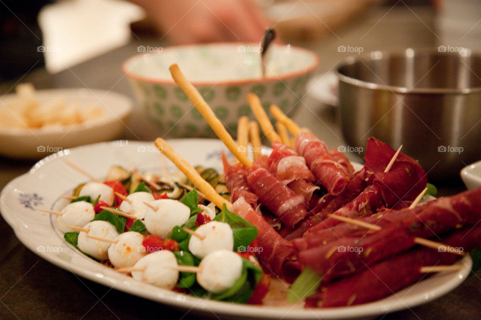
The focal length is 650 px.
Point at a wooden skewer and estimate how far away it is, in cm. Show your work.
Location: (416, 239)
Endpoints: (329, 214), (464, 253)
Size in pixels = √((464 − 329)² + (253 − 214)²) = 141 px
True size ≈ 7.5 cm
Distance = focal length × true size / size in pixels = 650 × 7.5 / 141 = 34.6 cm
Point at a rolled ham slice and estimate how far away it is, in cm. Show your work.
Location: (269, 243)
Endpoints: (238, 199), (294, 278)
Size in pixels = √((294 − 238)² + (278 − 199)²) = 97 px
True size ≈ 5.8 cm
Distance = focal length × true size / size in pixels = 650 × 5.8 / 97 = 38.9 cm
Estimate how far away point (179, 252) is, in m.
0.375
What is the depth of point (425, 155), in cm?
47.2
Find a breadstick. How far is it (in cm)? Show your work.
Location: (208, 114)
Endpoints: (171, 66), (248, 166)
Size in pixels = √((248 − 171)² + (166 − 66)²) = 126 px
True size ≈ 8.6 cm
Distance = focal length × true size / size in pixels = 650 × 8.6 / 126 = 44.4 cm
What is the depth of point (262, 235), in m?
0.391
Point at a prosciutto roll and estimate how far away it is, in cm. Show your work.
Location: (383, 184)
Endpoints: (306, 232), (414, 159)
Size in pixels = √((414 − 306)² + (232 − 159)²) = 130 px
True size ≈ 8.1 cm
Distance = focal length × true size / size in pixels = 650 × 8.1 / 130 = 40.5 cm
